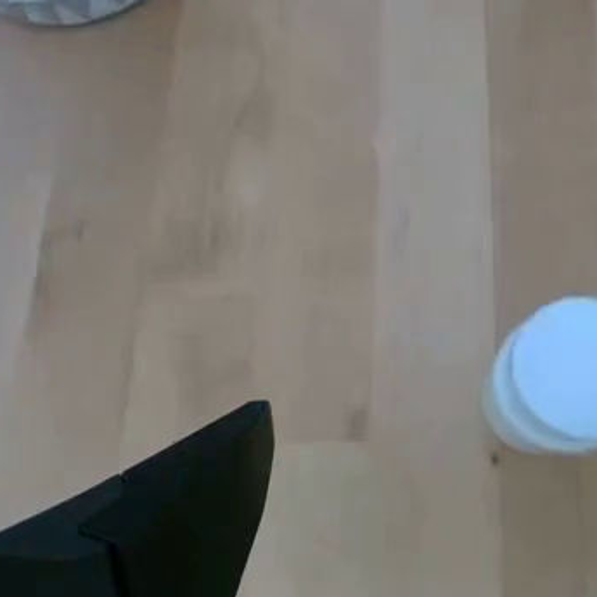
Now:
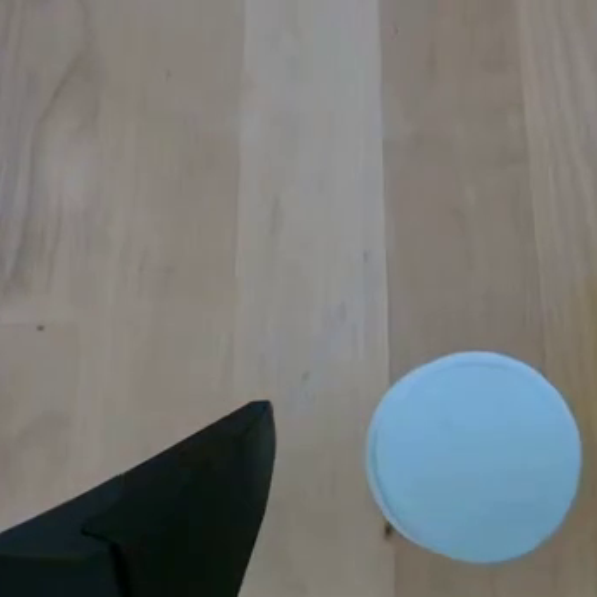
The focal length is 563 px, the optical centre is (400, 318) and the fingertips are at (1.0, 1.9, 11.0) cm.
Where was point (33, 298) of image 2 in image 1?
[222, 277]
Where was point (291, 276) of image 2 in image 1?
[417, 270]
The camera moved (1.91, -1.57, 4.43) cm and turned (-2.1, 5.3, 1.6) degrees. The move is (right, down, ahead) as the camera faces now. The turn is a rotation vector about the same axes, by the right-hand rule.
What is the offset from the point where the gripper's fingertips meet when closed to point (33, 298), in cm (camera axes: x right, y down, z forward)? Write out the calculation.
In image 1: (222, 277)
Lens distortion: small
Without the rotation = (222, 277) rotated by (2.1, -5.3, -1.6) degrees = (161, 260)
Parallax in x = 161 - 33 = 128 px
Pixels from centre = 161 - 400 = -239 px
Depth = (focal length * move right - pixels from centre * move ahead) / parallax = (563 * 1.91 - (-239) * 4.43) / 128 = (1075.33 - (-1058.77)) / 128 = 2134.1 / 128 = 16.7 cm
Right of the camera = (x - centre x) * depth / focal length = (33 - 400) * 16.7 / 563 = -10.9 cm
Down from the camera = (y - centre y) * depth / focal length = (298 - 318) * 16.7 / 563 = -0.6 cm
From the fingertips = (right, down, depth) - fingertips = (-10.9, -0.6, 16.7) - (1.0, 1.9, 11.0) = (-11.9, -2.5, 5.7) cm
Is that point where the fingertips would close? no
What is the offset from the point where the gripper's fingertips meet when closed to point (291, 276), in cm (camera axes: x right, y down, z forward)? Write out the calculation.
In image 1: (417, 270)
Lens distortion: small
Without the rotation = (417, 270) rotated by (2.1, -5.3, -1.6) degrees = (363, 249)
Parallax in x = 363 - 291 = 72 px
Pixels from centre = 363 - 400 = -37 px
Depth = (focal length * move right - pixels from centre * move ahead) / parallax = (563 * 1.91 - (-37) * 4.43) / 72 = (1075.33 - (-163.91)) / 72 = 1239.24 / 72 = 17.2 cm
Right of the camera = (x - centre x) * depth / focal length = (291 - 400) * 17.2 / 563 = -3.3 cm
Down from the camera = (y - centre y) * depth / focal length = (276 - 318) * 17.2 / 563 = -1.3 cm
From the fingertips = (right, down, depth) - fingertips = (-3.3, -1.3, 17.2) - (1.0, 1.9, 11.0) = (-4.3, -3.2, 6.2) cm
Is that point where the fingertips would close? no
